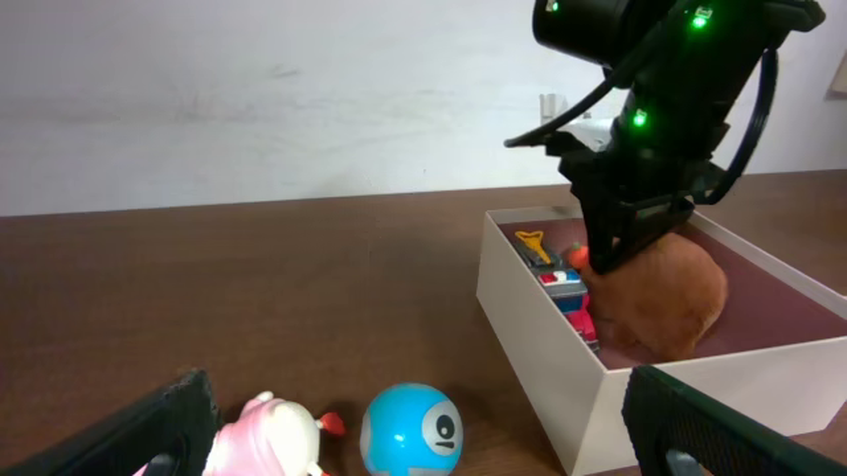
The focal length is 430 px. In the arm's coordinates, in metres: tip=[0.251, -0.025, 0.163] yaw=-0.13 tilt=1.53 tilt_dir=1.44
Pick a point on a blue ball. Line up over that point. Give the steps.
Blue ball: at (413, 434)
Going straight down, the gripper lands: below the image
Gap right in the image ≈ -0.001 m
Gap up in the image ≈ 0.080 m
Image right, in the arm's axes = (cos(yaw), sin(yaw)) = (cos(-0.13), sin(-0.13)) = (0.992, -0.130)
Image up, in the arm's axes = (-sin(yaw), cos(yaw)) = (0.130, 0.992)
Move = gap right · image right + gap up · image up = -0.001 · (0.992, -0.130) + 0.080 · (0.130, 0.992) = (0.009, 0.079) m
Goal = tip + move = (0.251, -0.025) + (0.009, 0.079) = (0.260, 0.054) m
Distance to move = √(0.009² + 0.079²) = 0.080 m
Lined up already (within 0.02 m)? 0.080 ≥ 0.02, so no
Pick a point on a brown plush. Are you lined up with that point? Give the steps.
Brown plush: at (659, 298)
Going straight down, the gripper lands: below the image
Gap right in the image ≈ 0.182 m
Gap up in the image ≈ 0.198 m
Image right, in the arm's axes = (cos(yaw), sin(yaw)) = (cos(-0.13), sin(-0.13)) = (0.992, -0.130)
Image up, in the arm's axes = (-sin(yaw), cos(yaw)) = (0.130, 0.992)
Move = gap right · image right + gap up · image up = 0.182 · (0.992, -0.130) + 0.198 · (0.130, 0.992) = (0.206, 0.173) m
Goal = tip + move = (0.251, -0.025) + (0.206, 0.173) = (0.457, 0.148) m
Distance to move = √(0.206² + 0.173²) = 0.269 m
Lined up (within 0.02 m)? 0.269 ≥ 0.02, so no
